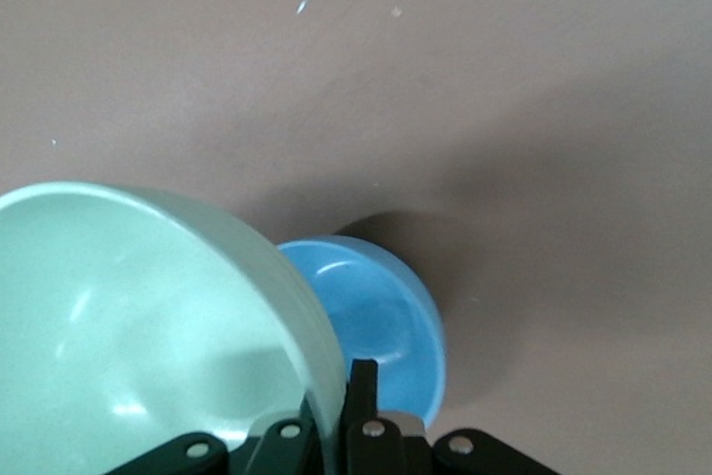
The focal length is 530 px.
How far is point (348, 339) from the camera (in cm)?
32.2
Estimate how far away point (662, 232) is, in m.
0.27
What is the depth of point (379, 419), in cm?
12.1
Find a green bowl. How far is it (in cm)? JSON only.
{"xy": [117, 322], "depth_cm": 18.4}
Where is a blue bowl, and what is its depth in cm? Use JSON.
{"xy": [381, 309], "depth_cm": 30.9}
